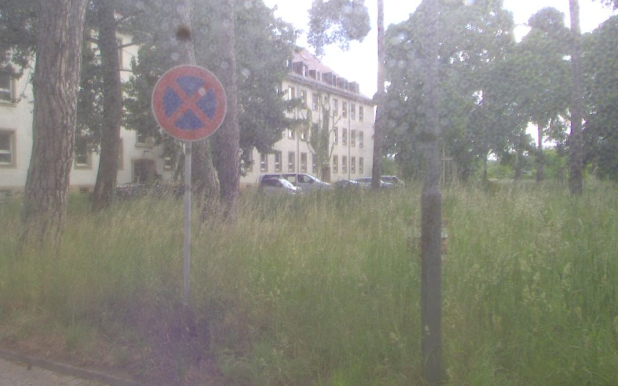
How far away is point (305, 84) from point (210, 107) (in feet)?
207

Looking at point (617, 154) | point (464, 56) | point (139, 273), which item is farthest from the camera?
point (464, 56)

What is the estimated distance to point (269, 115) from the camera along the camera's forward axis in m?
30.8

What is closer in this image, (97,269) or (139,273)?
(139,273)

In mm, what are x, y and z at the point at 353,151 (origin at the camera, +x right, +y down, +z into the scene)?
(5903, -5404, 80289)

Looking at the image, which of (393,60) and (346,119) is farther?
(346,119)

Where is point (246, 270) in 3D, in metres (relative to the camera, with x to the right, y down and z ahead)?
(-0.50, 0.59, 4.62)

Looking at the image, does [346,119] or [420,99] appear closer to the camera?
[420,99]

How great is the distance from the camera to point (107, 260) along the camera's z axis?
582 centimetres

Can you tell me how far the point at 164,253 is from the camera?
515 centimetres

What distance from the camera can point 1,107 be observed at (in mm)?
32100

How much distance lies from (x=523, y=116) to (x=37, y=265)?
41.9 metres

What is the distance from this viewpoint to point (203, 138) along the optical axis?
15.1 feet

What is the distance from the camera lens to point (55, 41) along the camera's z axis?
692 centimetres

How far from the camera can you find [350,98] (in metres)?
78.6

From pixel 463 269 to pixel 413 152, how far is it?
50.3 metres

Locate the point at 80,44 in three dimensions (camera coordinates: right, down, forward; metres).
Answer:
(-3.01, -1.89, 7.46)

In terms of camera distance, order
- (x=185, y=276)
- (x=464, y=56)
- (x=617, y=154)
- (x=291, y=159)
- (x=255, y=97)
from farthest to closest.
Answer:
1. (x=291, y=159)
2. (x=464, y=56)
3. (x=617, y=154)
4. (x=255, y=97)
5. (x=185, y=276)

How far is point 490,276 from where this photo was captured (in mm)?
4180

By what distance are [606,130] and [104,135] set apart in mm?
40036

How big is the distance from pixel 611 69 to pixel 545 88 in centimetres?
710

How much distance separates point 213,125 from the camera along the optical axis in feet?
15.2

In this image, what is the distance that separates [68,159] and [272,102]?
76.4ft
